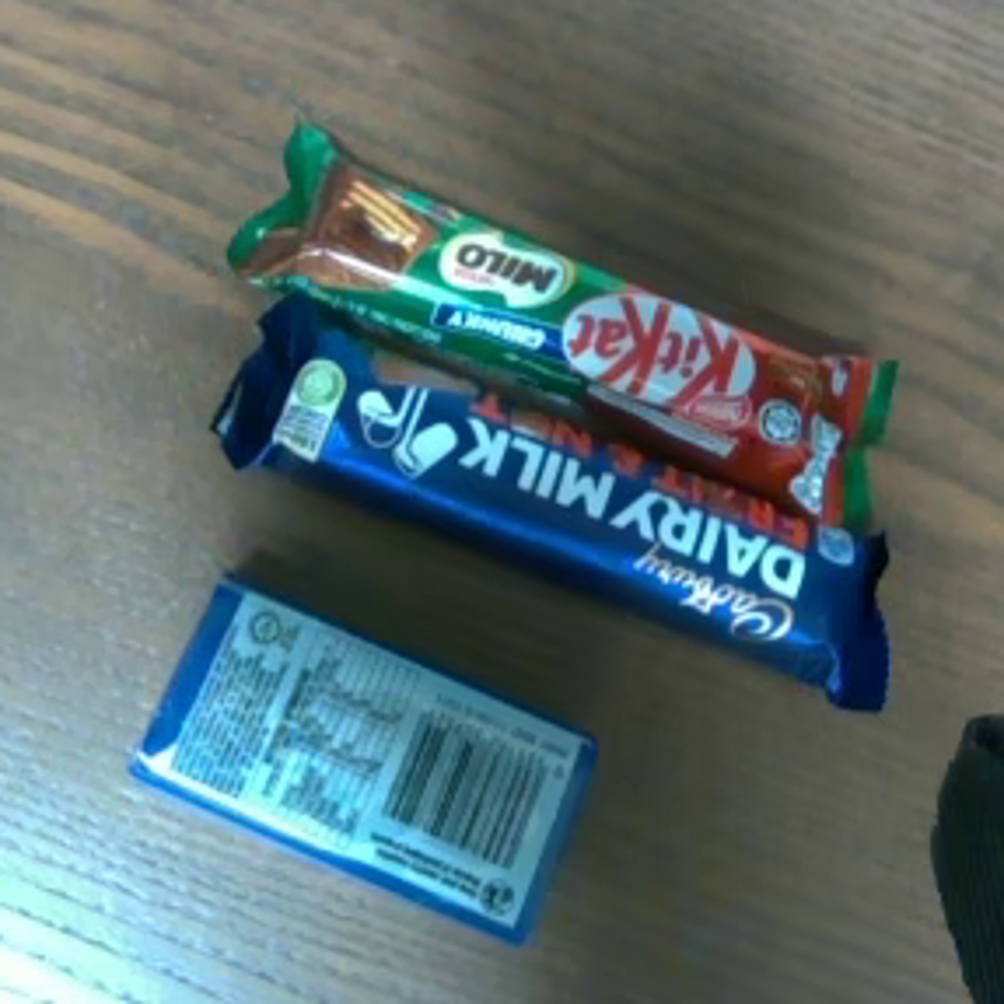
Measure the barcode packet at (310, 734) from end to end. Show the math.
True size: about 7.4 cm
Edge pixels: (175, 675), (560, 844)
Size in pixels = sqrt((560 - 175)^2 + (844 - 675)^2) = 420 px
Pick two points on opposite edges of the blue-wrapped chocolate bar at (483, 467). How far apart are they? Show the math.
True size: about 13.8 cm
Edge pixels: (239, 371), (883, 625)
Size in pixels = sqrt((883 - 239)^2 + (625 - 371)^2) = 692 px
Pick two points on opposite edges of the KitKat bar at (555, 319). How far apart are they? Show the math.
True size: about 13.3 cm
Edge pixels: (274, 204), (867, 447)
Size in pixels = sqrt((867 - 274)^2 + (447 - 204)^2) = 641 px
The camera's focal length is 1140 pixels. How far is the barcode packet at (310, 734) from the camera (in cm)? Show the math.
Depth = focal length * true size / size in pixels = 1140 * 7.4 / 420 = 20.1 cm
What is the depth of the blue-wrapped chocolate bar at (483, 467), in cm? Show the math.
Depth = focal length * true size / size in pixels = 1140 * 13.8 / 692 = 22.7 cm
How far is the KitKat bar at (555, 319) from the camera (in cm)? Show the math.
Depth = focal length * true size / size in pixels = 1140 * 13.3 / 641 = 23.7 cm
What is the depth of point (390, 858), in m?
0.20
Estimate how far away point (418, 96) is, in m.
0.26
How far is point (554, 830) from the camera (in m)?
0.20
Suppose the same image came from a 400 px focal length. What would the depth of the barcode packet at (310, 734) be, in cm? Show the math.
Depth = focal length * true size / size in pixels = 400 * 7.4 / 420 = 7.0 cm
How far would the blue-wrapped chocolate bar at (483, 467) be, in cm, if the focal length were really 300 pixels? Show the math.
Depth = focal length * true size / size in pixels = 300 * 13.8 / 692 = 6.0 cm
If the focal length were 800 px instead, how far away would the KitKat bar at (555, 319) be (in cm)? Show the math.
Depth = focal length * true size / size in pixels = 800 * 13.3 / 641 = 16.6 cm
